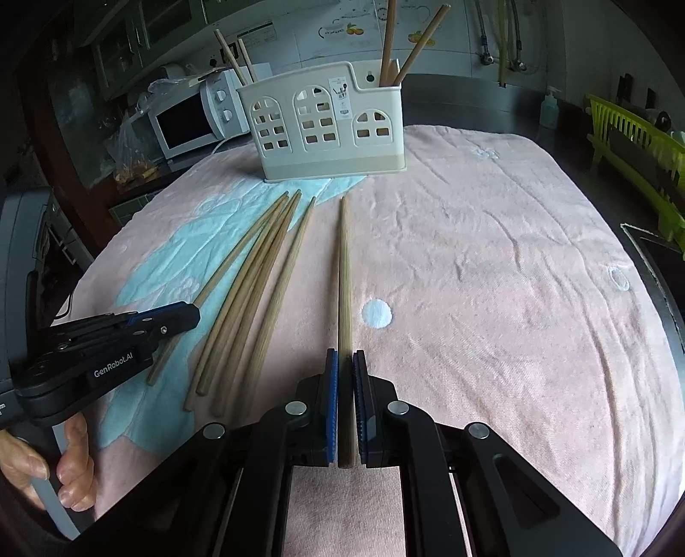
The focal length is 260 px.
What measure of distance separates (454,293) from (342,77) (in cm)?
24.5

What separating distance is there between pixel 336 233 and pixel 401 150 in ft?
0.49

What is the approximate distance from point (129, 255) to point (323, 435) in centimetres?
38.3

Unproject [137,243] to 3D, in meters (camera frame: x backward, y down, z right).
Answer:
(-0.307, -0.073, -0.310)

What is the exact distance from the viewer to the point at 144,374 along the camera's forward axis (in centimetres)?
15.8

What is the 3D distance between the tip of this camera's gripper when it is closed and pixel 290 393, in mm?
36

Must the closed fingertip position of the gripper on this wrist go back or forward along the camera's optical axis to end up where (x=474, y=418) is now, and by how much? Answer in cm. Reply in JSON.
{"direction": "back", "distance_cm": 1.9}

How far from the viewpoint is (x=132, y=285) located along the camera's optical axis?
0.24 meters

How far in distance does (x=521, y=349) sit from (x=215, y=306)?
0.713 feet

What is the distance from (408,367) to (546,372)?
0.281 ft

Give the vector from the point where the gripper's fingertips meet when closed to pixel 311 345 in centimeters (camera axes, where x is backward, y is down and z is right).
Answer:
(-2.7, -0.4, -1.9)

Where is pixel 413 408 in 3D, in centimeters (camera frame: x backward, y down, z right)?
(-7.8, 3.8, 2.4)

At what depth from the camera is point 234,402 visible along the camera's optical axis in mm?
137

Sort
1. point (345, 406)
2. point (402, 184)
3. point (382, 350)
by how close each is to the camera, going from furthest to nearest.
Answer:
1. point (402, 184)
2. point (382, 350)
3. point (345, 406)

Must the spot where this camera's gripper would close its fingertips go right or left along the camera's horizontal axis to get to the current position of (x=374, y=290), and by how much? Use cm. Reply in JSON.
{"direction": "right", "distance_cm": 2.1}

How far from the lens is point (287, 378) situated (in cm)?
14.3

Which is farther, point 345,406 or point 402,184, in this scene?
point 402,184

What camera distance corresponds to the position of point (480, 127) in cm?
77.6

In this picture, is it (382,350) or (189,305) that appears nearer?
(382,350)

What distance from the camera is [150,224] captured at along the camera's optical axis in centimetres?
34.2

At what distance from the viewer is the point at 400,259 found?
192mm

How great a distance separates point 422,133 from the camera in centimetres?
39.6

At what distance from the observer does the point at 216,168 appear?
0.46 metres

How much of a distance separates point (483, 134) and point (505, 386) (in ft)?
1.58

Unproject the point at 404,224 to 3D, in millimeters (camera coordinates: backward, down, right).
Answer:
(-219, -58, 54)

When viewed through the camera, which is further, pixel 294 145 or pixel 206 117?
pixel 206 117

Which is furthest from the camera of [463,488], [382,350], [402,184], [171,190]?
[171,190]
